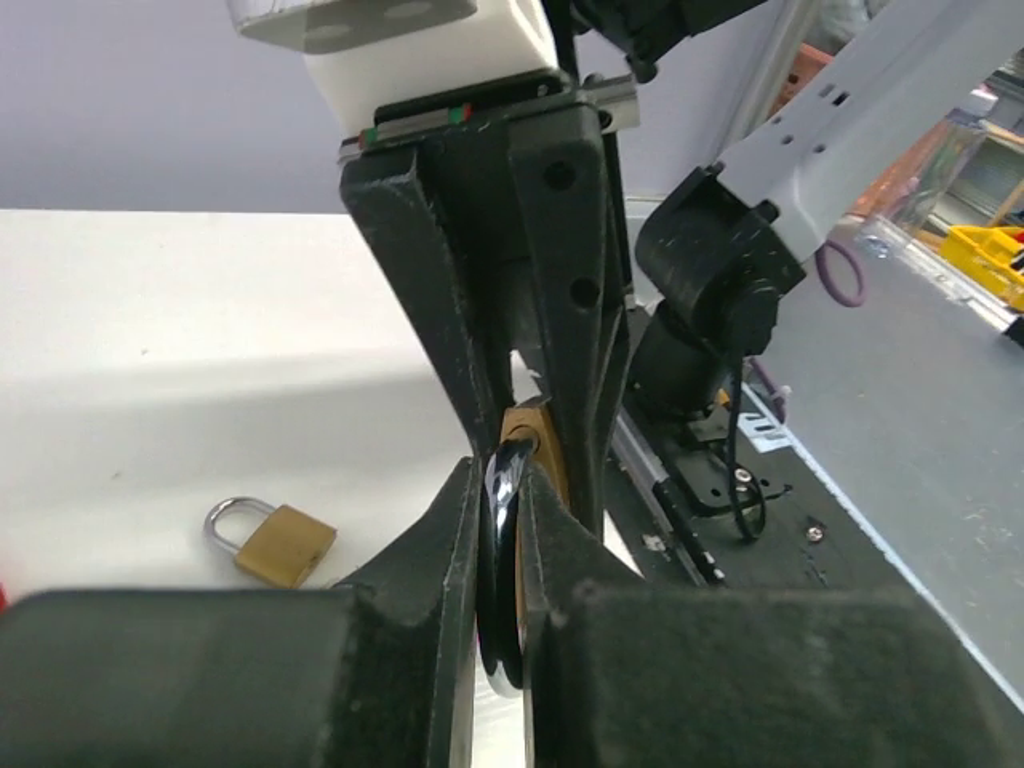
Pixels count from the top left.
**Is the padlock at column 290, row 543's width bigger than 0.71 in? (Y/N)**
Y

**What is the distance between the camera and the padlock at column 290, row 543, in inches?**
12 in

